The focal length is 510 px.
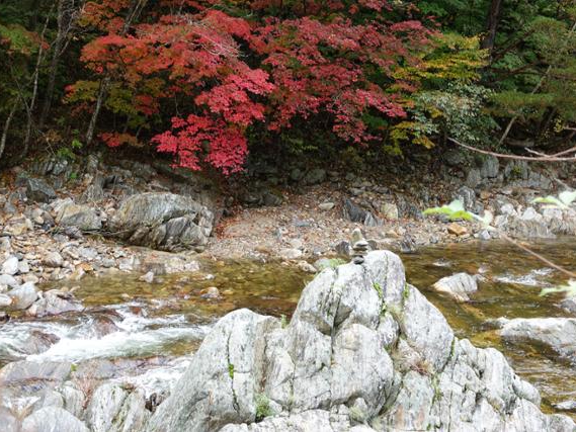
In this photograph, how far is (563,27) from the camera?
1665cm

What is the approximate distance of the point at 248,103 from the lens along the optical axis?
11.9 m

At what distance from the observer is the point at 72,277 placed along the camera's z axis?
30.8ft

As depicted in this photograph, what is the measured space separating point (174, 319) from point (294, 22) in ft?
27.1

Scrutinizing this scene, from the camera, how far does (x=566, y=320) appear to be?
8058 millimetres

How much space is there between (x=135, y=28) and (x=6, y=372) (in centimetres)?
820

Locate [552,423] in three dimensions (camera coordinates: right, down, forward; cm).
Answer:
(278, 218, 536)

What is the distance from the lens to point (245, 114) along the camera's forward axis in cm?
1183

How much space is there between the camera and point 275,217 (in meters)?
13.9

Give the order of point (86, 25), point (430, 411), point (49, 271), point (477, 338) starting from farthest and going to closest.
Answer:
point (86, 25)
point (49, 271)
point (477, 338)
point (430, 411)

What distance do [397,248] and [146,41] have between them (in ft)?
25.4

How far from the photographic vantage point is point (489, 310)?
9157 millimetres

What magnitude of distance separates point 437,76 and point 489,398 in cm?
1155

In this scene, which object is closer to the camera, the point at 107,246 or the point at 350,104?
the point at 107,246

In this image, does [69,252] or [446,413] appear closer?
[446,413]

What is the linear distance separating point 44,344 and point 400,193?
12.0 metres

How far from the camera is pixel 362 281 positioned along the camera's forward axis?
5660mm

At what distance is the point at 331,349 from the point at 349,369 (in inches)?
11.1

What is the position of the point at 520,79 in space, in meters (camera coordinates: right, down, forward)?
(9.16, -5.38, 20.04)

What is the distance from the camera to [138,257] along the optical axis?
34.8ft

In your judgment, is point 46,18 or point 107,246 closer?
point 107,246

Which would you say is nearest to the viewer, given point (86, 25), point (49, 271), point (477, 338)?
point (477, 338)

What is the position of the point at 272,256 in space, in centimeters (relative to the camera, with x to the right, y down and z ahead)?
(-35, 94, 1171)
